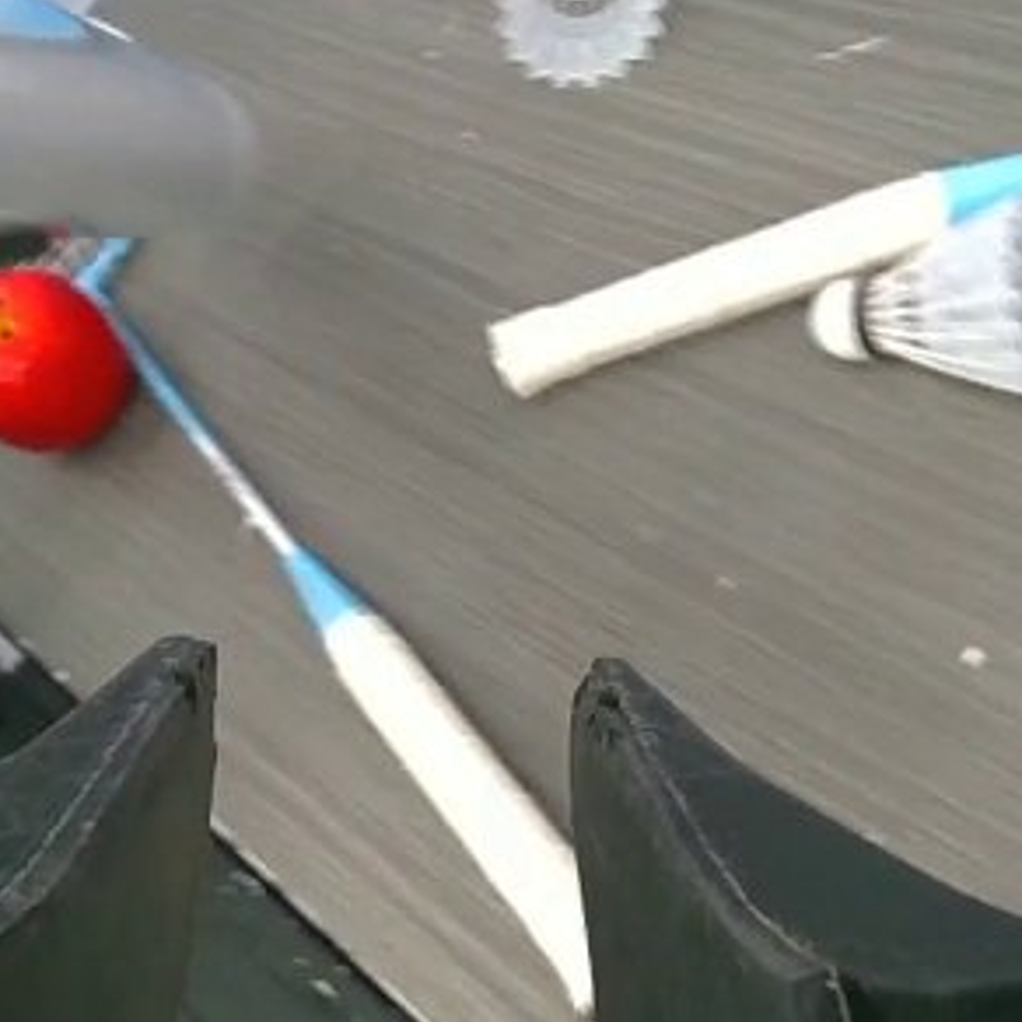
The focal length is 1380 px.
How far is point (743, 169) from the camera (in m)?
0.508
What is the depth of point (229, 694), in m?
0.523
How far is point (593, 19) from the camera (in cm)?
55.8
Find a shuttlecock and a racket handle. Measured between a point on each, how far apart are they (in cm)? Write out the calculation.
Shuttlecock: pixel (582, 1), depth: about 55.6 cm
Racket handle: pixel (712, 288), depth: about 46.9 cm
Difference across the image: about 13.6 cm
Depth difference = 55.6 - 46.9 = 8.7 cm
Distance = sqrt(difference across the image^2 + depth difference^2) = sqrt(13.6^2 + 8.7^2) = 16.1 cm
